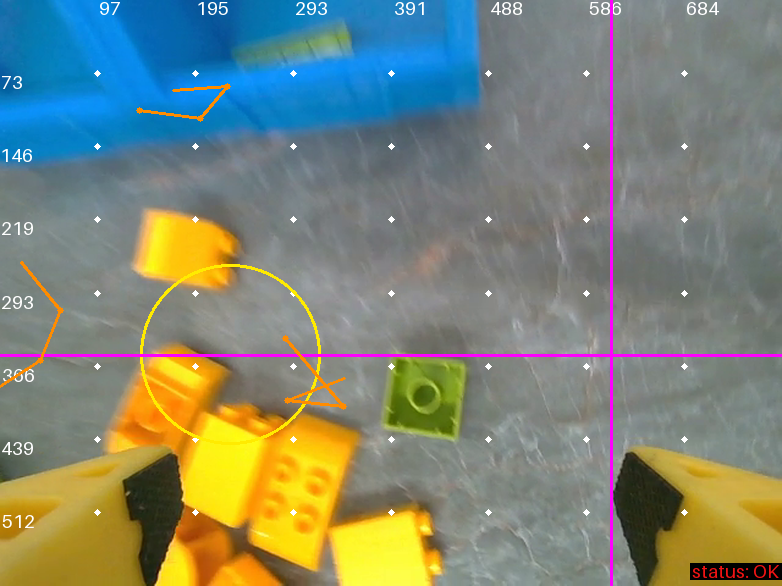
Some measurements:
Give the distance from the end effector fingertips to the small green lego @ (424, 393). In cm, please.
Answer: 11
